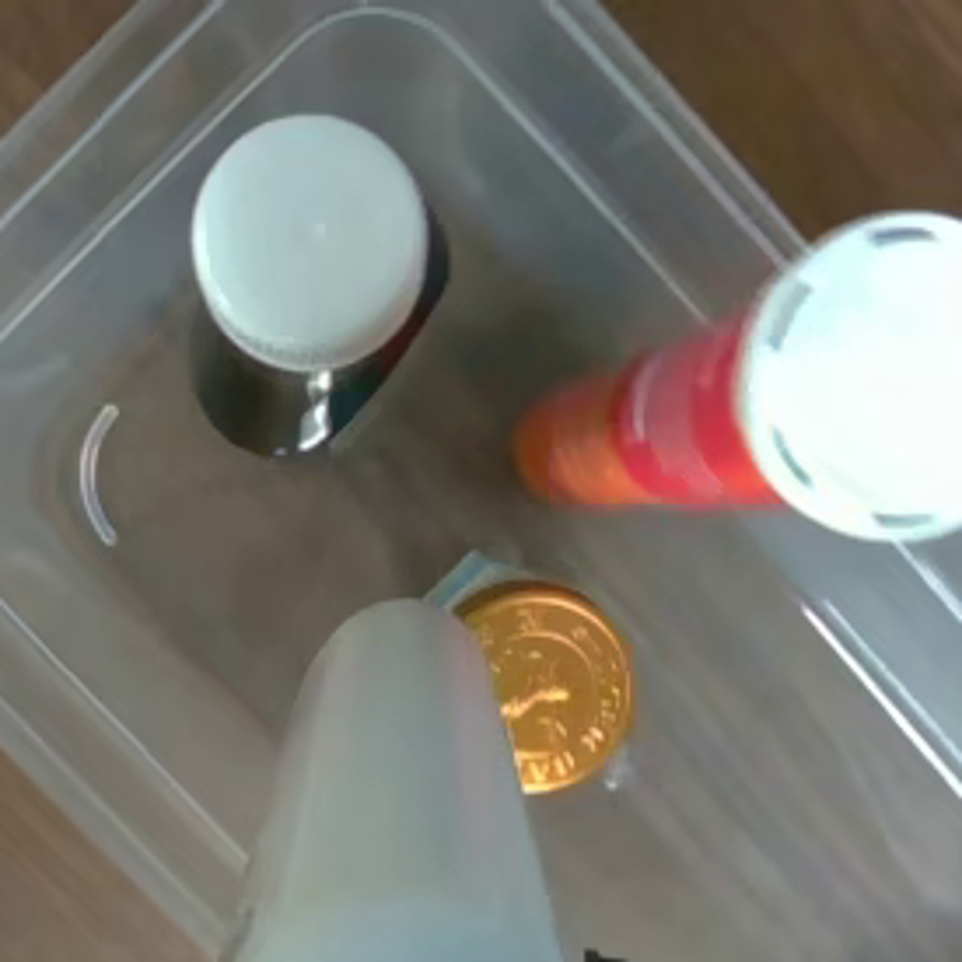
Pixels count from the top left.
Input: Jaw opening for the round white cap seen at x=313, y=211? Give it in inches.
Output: 1.1 inches
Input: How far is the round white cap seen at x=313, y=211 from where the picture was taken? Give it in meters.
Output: 0.141 meters
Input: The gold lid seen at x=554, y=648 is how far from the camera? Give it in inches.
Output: 8.2 inches
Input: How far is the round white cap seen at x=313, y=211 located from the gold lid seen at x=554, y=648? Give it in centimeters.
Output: 9.8 centimeters
